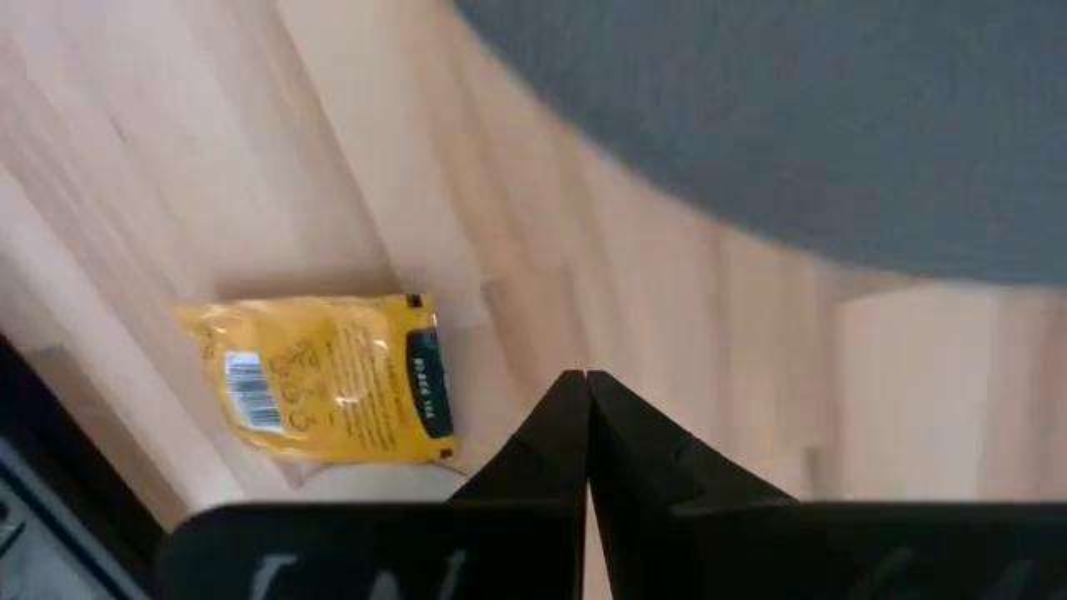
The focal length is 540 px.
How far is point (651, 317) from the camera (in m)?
0.152
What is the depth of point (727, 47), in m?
0.120
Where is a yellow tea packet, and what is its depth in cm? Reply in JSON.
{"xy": [325, 375], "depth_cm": 15.9}
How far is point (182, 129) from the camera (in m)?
0.137
